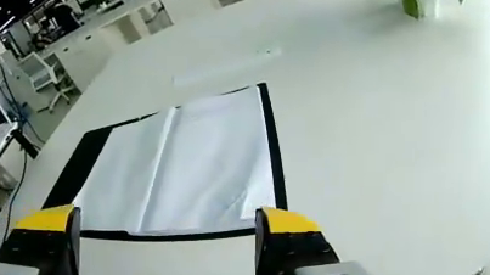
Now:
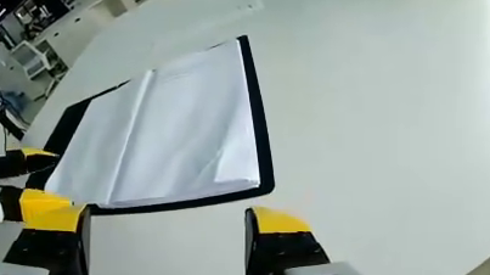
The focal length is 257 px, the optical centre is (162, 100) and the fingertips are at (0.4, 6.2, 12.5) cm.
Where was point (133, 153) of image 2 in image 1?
[161, 188]
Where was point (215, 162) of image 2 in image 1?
[240, 202]
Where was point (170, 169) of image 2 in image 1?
[199, 205]
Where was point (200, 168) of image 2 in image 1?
[226, 206]
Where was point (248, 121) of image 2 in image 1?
[269, 165]
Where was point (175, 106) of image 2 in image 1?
[201, 146]
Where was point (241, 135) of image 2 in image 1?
[262, 178]
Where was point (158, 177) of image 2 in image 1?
[188, 211]
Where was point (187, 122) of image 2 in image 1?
[213, 163]
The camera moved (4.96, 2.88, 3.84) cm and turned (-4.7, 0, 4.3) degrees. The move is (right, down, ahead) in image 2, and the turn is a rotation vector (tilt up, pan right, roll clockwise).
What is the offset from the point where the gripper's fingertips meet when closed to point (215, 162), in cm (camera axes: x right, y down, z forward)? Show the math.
Match in image 1: (240, 202)
Lens distortion: too large to triangulate
Estimated depth: about 26.6 cm
Right of the camera: about 5.7 cm
Down from the camera: about 6.7 cm
From the fingertips = (right, down, depth) - fingertips = (5.7, 6.7, 26.6) - (0.4, 6.2, 12.5) = (5.3, 0.5, 14.1) cm
Between the fingers? no
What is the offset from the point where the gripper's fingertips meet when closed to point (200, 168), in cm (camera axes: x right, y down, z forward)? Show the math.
Match in image 1: (226, 206)
Lens distortion: too large to triangulate
Estimated depth: about 27.4 cm
Right of the camera: about 4.1 cm
Down from the camera: about 7.5 cm
From the fingertips = (right, down, depth) - fingertips = (4.1, 7.5, 27.4) - (0.4, 6.2, 12.5) = (3.7, 1.3, 14.9) cm
Between the fingers? no
